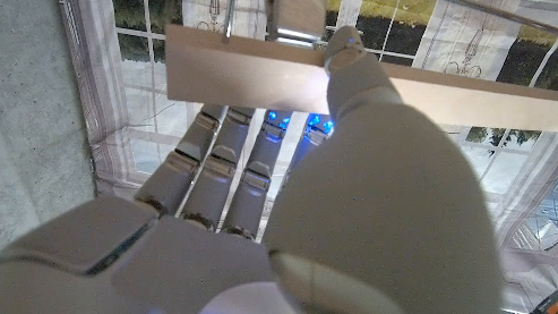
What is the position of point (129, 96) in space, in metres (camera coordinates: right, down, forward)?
(-0.408, -0.150, 0.668)

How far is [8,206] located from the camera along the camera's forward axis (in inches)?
21.22

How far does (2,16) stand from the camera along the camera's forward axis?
49.3 cm

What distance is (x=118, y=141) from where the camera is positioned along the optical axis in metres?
0.722

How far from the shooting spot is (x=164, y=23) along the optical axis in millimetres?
588

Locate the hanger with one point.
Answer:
[271,67]

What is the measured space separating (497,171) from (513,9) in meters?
0.354

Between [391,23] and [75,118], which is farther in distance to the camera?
[75,118]

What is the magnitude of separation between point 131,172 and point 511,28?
101.7cm

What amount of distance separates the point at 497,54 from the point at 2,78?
3.492ft

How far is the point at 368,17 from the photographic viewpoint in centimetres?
57.0

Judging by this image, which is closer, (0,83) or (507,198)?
(0,83)

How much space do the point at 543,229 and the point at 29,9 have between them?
142.7 cm

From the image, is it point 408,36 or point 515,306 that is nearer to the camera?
point 408,36

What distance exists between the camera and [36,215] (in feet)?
2.022

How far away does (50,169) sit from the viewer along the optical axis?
64.6 centimetres

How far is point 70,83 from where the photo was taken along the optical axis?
0.683 meters

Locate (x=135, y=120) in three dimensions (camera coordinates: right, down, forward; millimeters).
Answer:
(-409, -94, 693)
